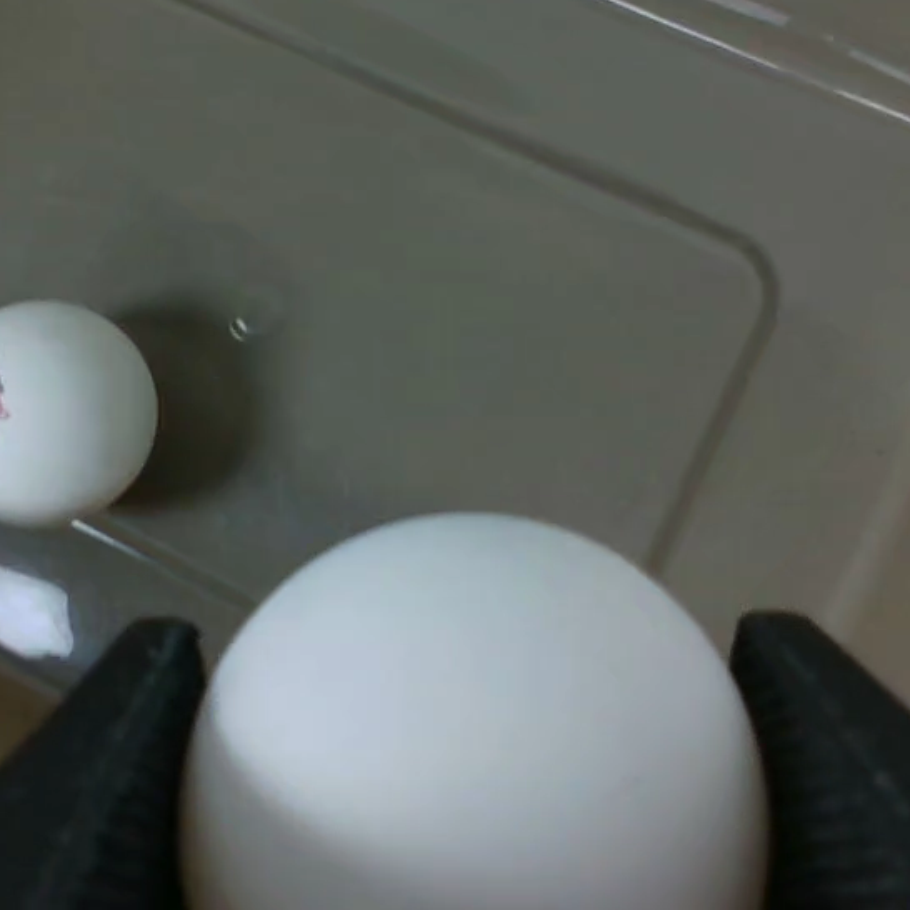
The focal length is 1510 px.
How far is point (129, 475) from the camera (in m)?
0.265
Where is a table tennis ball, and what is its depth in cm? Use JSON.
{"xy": [472, 749], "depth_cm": 8.8}
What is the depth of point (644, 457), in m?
0.265
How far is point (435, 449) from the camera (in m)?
0.272
